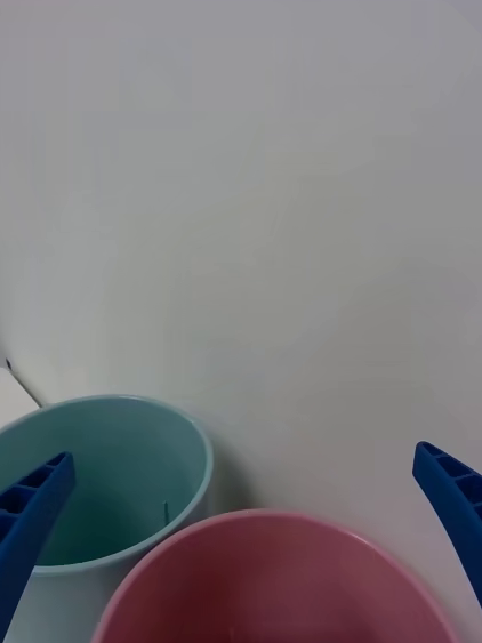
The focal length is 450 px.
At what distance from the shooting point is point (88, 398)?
1.215 ft

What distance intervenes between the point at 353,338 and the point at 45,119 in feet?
1.28

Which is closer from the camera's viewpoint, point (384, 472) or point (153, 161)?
point (384, 472)

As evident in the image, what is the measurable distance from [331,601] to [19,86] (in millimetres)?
544

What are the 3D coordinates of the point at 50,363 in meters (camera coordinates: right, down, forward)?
(-0.272, 0.061, 0.640)

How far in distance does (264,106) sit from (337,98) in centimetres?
4.7

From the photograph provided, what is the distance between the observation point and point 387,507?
247 mm

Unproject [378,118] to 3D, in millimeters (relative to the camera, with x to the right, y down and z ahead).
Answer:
(60, -89, 197)

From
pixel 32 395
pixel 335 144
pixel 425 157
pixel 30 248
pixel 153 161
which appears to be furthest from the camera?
pixel 32 395

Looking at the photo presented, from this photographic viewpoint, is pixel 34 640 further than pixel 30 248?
No

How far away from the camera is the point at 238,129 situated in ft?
0.85

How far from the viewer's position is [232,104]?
0.26m

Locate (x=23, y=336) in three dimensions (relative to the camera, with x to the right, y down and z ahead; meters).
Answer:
(-0.345, 0.024, 0.709)

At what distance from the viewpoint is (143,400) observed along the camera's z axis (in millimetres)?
366

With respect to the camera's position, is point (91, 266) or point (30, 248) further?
point (30, 248)

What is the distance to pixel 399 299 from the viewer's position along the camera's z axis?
21.1cm

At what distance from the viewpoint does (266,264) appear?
0.883 feet

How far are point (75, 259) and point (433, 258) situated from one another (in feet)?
1.26

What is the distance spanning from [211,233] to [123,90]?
0.444ft

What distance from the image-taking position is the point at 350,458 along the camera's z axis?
258mm

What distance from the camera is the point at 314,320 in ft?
0.83

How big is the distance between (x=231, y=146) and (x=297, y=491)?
0.741 feet

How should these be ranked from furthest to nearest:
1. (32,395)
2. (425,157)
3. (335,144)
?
(32,395) > (335,144) > (425,157)
